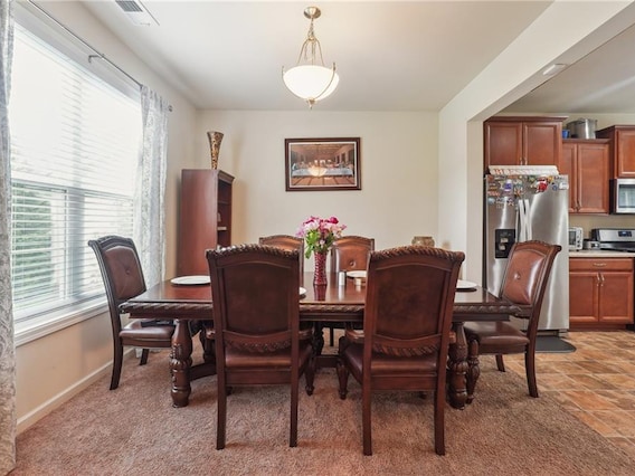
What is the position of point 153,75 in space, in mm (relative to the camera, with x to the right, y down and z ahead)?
(-1572, -1564, 3216)

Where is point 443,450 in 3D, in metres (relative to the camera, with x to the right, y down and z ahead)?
(0.62, 1.04, 1.62)

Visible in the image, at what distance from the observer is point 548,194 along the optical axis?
338 cm

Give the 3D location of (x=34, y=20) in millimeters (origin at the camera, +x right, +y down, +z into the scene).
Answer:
(-1608, -1235, 1908)

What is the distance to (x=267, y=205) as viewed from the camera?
4304 millimetres

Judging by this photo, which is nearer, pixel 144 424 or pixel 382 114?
pixel 144 424

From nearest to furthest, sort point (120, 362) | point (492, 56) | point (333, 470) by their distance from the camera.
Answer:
point (333, 470) < point (120, 362) < point (492, 56)

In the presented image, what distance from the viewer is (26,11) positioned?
1859 millimetres

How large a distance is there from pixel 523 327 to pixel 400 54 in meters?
2.97

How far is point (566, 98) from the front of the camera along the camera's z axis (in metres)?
3.72

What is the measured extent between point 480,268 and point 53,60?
3.97 meters

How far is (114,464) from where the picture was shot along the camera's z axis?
62.4 inches

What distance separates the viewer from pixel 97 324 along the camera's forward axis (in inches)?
97.7

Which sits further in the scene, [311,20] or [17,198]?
[311,20]

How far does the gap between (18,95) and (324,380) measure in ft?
8.53

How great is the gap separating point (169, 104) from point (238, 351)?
2917 mm

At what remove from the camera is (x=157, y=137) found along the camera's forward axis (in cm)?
304

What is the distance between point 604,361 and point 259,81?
4058mm

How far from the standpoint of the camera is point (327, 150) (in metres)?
4.26

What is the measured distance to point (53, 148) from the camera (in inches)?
84.0

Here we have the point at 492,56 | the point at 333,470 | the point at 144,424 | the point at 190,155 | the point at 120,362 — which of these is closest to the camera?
the point at 333,470

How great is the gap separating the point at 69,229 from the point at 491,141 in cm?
399
